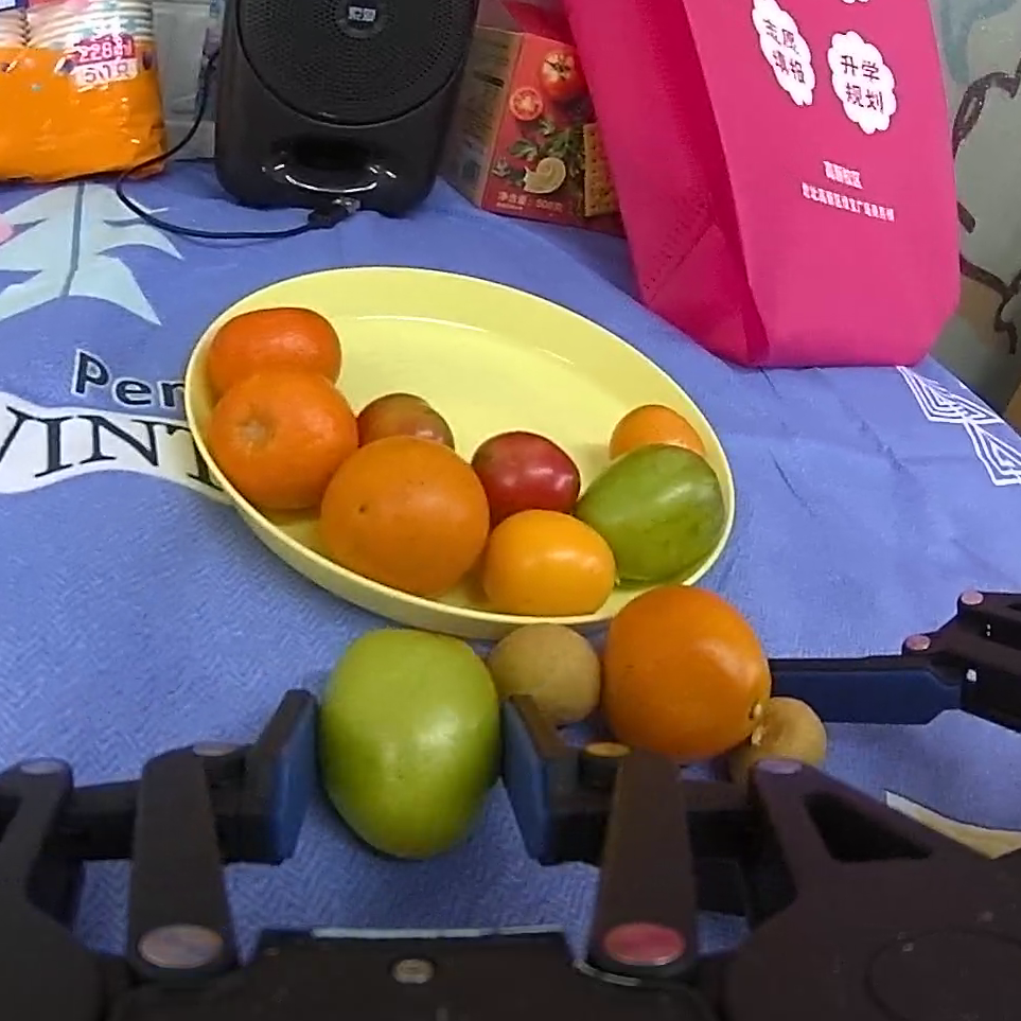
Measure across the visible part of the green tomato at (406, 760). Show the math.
Real size ≈ 4.3 cm
Edges: (400, 859), (415, 631)
Apparent size = √((415 − 400)² + (859 − 631)²) = 228 px
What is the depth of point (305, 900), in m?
0.133
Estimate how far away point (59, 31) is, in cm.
31.0
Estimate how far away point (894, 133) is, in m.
0.411
